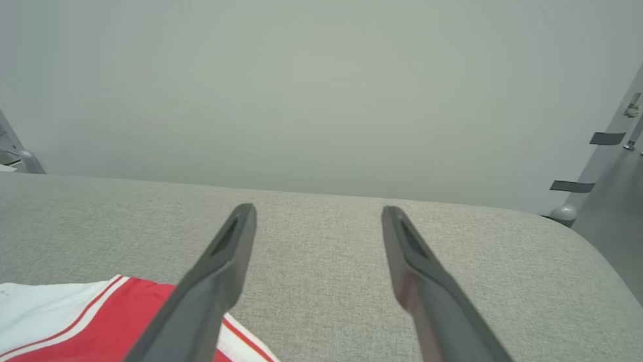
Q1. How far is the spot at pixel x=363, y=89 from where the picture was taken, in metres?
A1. 0.507

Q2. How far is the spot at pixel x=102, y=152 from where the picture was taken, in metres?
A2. 0.692

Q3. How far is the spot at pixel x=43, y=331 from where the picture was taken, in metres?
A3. 0.236

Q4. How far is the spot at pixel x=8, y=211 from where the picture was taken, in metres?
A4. 0.366

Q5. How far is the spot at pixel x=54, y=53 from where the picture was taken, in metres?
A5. 0.561

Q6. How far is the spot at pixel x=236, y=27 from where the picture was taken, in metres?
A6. 0.482

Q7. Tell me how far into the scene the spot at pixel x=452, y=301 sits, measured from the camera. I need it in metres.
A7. 0.072

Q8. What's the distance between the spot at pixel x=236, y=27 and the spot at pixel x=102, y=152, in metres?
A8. 0.451

